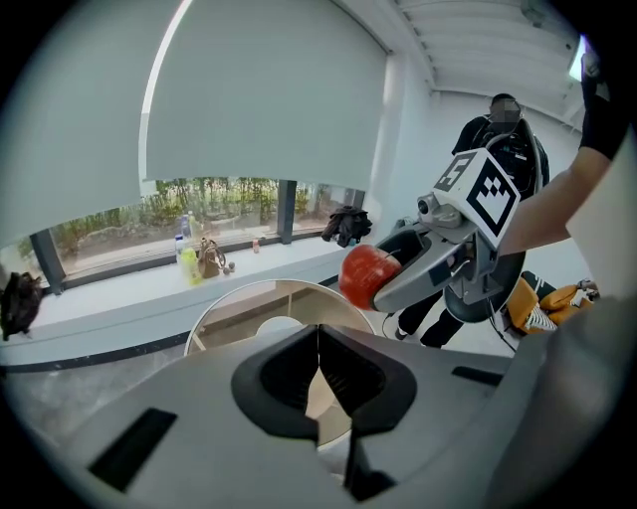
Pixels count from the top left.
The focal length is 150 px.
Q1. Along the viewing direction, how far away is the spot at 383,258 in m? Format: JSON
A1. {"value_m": 0.156}

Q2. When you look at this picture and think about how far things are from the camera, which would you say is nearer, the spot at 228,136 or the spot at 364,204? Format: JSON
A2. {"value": "spot at 228,136"}

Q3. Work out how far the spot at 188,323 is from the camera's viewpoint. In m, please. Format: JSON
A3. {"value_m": 0.681}

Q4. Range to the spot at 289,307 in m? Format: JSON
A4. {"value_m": 0.604}

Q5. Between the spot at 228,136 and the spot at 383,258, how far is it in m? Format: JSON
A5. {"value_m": 0.982}

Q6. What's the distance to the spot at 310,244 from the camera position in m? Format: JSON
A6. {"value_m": 1.357}

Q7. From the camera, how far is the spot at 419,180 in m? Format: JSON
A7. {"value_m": 1.997}

